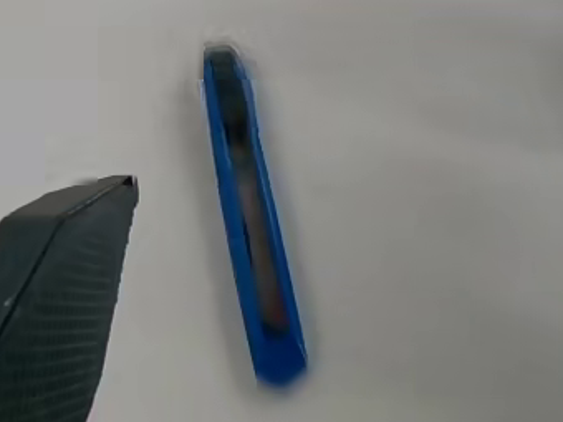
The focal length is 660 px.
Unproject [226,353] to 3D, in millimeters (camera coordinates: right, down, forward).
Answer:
(-13, 35, 164)

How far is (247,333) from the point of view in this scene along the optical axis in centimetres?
15.9

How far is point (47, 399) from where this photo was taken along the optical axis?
0.073 m

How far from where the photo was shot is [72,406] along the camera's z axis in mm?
80

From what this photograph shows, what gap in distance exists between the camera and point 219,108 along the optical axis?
197 mm

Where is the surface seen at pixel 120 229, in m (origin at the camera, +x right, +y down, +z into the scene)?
(-0.024, 0.003, 0.099)

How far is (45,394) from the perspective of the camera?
0.236 ft

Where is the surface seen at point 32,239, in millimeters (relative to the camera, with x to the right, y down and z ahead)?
(-27, 3, 73)

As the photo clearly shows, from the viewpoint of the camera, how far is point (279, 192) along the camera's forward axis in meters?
0.195

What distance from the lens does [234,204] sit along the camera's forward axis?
180 mm

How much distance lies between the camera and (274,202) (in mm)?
182

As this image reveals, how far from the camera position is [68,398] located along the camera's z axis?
0.078 metres
